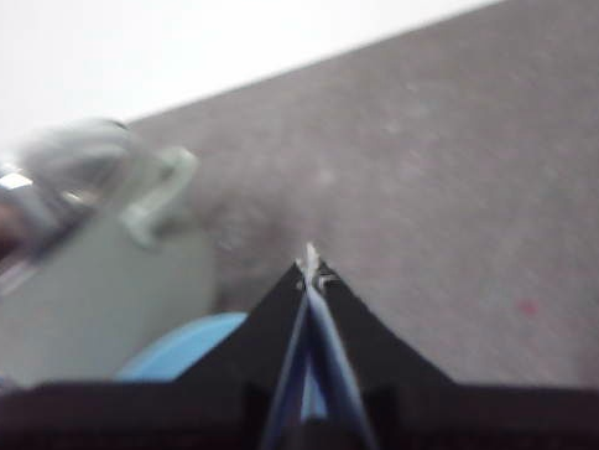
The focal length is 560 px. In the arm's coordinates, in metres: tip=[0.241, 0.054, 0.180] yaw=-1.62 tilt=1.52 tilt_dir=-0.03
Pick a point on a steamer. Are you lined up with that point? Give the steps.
Steamer: at (55, 280)
Going straight down, the gripper lands: below the picture
Error right in the picture ≈ -0.154 m
Error up in the picture ≈ 0.126 m
Picture right, in the arm's axes = (cos(yaw), sin(yaw)) = (cos(-1.62), sin(-1.62)) = (-0.049, -0.999)
Picture up, in the arm's axes = (-sin(yaw), cos(yaw)) = (0.999, -0.049)
Move = error right * picture right + error up * picture up = -0.154 * (-0.049, -0.999) + 0.126 * (0.999, -0.049) = (0.133, 0.148) m
New position = tip + move = (0.241, 0.054) + (0.133, 0.148) = (0.374, 0.202) m
Length of the move = sqrt(0.133^2 + 0.148^2) = 0.199 m
Lined up (within 0.02 m)? 0.199 >= 0.02, so no
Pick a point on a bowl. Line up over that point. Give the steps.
Bowl: at (182, 348)
Going straight down, the gripper lands: below the picture
Error right in the picture ≈ -0.118 m
Error up in the picture ≈ 0.135 m
Picture right, in the arm's axes = (cos(yaw), sin(yaw)) = (cos(-1.62), sin(-1.62)) = (-0.049, -0.999)
Picture up, in the arm's axes = (-sin(yaw), cos(yaw)) = (0.999, -0.049)
Move = error right * picture right + error up * picture up = -0.118 * (-0.049, -0.999) + 0.135 * (0.999, -0.049) = (0.141, 0.111) m
New position = tip + move = (0.241, 0.054) + (0.141, 0.111) = (0.382, 0.165) m
Length of the move = sqrt(0.141^2 + 0.111^2) = 0.179 m
Already lined up (within 0.02 m)? 0.179 >= 0.02, so no
